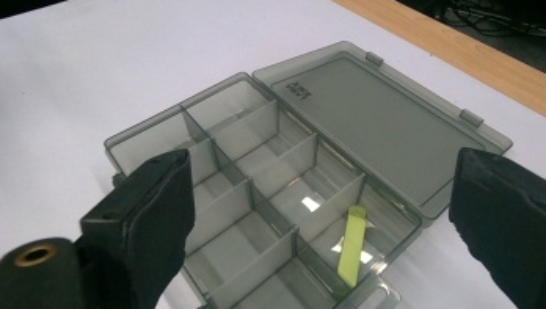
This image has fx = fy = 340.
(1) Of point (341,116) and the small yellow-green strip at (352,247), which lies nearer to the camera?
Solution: small yellow-green strip at (352,247)
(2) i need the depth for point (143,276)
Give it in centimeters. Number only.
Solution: 6.8
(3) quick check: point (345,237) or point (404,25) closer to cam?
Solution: point (345,237)
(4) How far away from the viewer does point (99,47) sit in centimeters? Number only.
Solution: 40.8
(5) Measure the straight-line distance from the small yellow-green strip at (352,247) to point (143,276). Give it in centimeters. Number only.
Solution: 18.1
